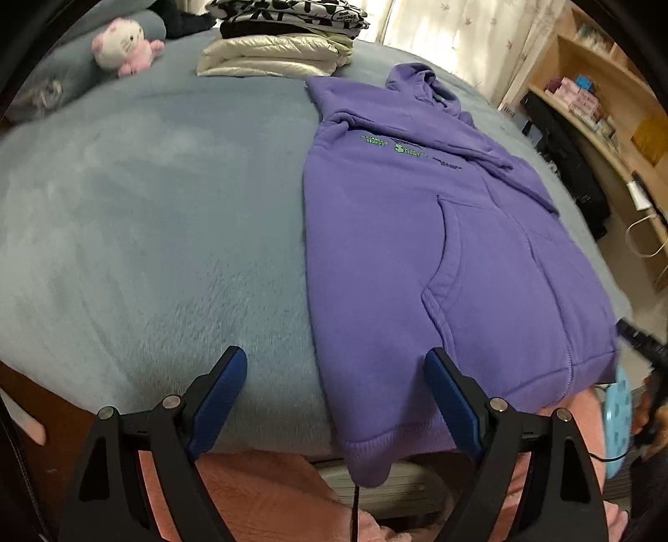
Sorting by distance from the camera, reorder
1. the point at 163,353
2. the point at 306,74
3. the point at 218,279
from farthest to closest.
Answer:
the point at 306,74 > the point at 218,279 > the point at 163,353

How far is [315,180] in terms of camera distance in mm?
195

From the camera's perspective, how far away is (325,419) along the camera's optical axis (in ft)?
0.38

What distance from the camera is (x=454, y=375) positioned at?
0.09 meters

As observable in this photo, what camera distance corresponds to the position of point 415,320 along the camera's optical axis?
0.442 ft

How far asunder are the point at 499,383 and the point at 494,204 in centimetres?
23.3

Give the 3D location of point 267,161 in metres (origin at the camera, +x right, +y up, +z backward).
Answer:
(-0.061, 0.111, -0.214)

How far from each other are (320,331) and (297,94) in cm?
38.7

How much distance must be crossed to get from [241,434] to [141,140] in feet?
1.02

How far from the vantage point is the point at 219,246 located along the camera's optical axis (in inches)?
6.03

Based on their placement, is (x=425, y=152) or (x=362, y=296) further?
(x=425, y=152)

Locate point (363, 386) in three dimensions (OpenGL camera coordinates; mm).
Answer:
(14, -49, -112)

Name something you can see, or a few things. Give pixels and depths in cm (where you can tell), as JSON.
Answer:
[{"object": "purple hoodie", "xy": [439, 234], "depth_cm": 18.7}, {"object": "pink-and-white plush cat", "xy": [121, 44]}, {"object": "grey-blue blanket", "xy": [146, 209], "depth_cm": 15.4}]

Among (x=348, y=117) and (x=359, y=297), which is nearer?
(x=359, y=297)

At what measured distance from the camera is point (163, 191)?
0.17 metres

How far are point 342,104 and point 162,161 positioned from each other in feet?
0.78

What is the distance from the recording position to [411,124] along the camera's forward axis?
315 millimetres

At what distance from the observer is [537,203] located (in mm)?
353
